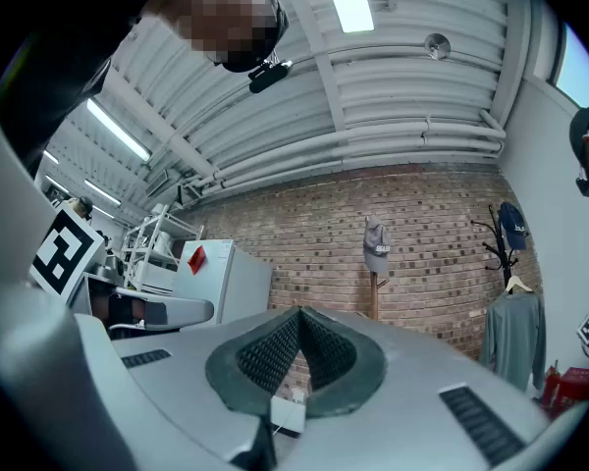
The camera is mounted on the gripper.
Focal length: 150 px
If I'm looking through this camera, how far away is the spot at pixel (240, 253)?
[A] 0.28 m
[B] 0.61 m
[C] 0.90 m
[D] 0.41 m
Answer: [C] 0.90 m
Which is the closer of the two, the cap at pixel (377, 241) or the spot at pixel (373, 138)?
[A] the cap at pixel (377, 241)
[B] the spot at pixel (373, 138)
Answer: [A] the cap at pixel (377, 241)
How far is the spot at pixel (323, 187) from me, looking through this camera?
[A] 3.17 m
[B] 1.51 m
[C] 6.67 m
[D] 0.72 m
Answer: [B] 1.51 m
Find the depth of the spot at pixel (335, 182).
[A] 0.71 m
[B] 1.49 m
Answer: [B] 1.49 m
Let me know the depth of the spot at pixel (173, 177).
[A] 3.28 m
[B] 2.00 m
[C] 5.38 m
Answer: [B] 2.00 m
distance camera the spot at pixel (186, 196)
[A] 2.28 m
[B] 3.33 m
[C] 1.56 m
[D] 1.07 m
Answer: [A] 2.28 m
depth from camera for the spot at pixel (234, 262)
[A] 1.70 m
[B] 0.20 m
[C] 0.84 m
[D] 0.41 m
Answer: [C] 0.84 m
